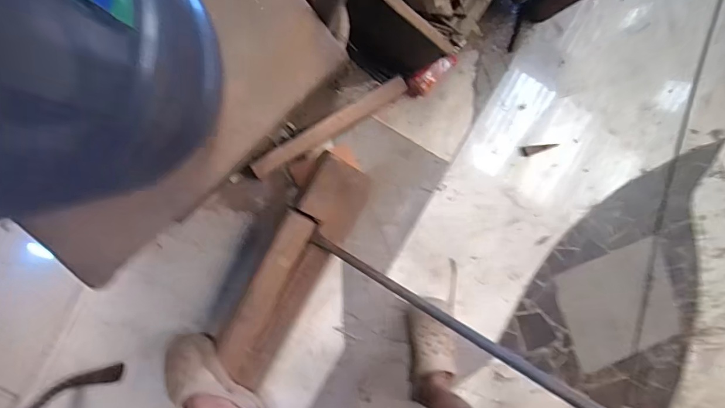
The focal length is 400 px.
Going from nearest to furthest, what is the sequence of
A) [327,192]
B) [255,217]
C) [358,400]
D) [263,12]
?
[263,12]
[327,192]
[255,217]
[358,400]

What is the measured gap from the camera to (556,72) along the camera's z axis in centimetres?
100.1

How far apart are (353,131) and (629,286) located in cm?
84.1

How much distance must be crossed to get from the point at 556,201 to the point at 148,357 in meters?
1.06

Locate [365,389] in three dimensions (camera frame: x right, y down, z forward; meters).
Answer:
(0.007, 0.473, 1.032)

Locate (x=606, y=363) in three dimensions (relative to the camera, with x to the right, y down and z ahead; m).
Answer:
(0.673, 0.440, 1.117)

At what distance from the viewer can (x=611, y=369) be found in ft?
3.63

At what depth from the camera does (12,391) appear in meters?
0.93

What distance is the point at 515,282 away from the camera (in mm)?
1028

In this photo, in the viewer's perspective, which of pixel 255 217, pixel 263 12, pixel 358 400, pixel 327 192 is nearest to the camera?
pixel 263 12

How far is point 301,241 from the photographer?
83.8cm

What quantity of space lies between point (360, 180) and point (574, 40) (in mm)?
629

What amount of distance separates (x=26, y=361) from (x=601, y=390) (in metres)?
1.44

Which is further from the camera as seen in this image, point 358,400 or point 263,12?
point 358,400

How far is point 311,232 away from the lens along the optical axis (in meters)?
0.84

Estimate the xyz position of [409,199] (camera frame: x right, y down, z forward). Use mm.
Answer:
(113, -11, 974)

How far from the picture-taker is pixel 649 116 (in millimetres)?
1034

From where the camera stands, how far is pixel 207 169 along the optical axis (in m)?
0.46

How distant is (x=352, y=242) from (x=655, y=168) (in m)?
0.81

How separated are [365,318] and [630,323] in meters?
0.73

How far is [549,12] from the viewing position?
91.0 centimetres

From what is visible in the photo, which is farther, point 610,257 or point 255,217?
point 610,257
